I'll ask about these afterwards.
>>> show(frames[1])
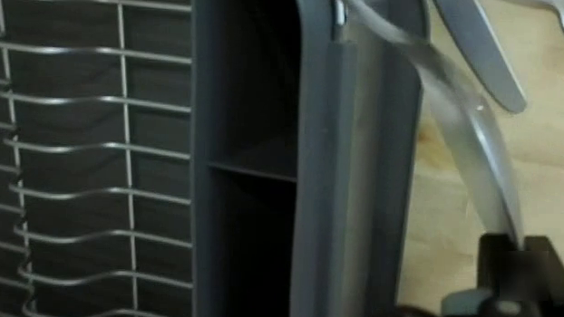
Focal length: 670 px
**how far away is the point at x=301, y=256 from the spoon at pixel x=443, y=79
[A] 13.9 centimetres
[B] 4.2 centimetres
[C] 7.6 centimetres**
A

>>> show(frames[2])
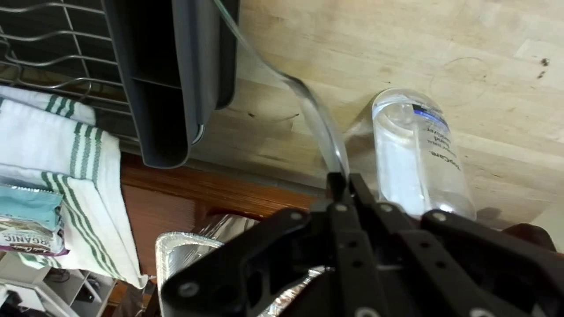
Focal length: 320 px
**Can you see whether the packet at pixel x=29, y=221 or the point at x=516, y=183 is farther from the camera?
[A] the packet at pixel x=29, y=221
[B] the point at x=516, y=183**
B

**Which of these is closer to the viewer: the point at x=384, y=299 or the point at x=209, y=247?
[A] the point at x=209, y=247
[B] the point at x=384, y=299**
B

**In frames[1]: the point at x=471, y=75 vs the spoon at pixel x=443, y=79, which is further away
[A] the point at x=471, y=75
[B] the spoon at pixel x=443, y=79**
A

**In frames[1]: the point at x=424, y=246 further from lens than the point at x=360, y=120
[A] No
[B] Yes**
B

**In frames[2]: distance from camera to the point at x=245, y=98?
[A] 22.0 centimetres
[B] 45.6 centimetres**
B

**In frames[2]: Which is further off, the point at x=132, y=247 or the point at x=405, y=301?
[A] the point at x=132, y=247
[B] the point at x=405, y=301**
A

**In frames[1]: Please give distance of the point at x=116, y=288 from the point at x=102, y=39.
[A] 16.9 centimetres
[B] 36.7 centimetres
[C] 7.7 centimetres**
A

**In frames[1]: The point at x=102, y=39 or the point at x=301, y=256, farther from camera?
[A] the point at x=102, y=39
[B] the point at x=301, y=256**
A

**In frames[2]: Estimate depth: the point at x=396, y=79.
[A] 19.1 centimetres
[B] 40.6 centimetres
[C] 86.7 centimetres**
B

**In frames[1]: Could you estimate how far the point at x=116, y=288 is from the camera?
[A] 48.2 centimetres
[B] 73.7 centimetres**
A

